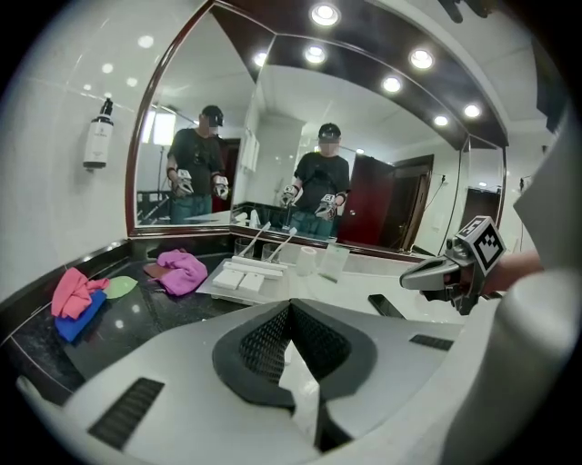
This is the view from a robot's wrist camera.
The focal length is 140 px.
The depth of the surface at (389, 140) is 53.8 in.
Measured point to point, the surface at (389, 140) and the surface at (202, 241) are 88.6 in apart.
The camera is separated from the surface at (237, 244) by 19.7 in.
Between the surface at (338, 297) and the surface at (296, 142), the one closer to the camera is the surface at (338, 297).
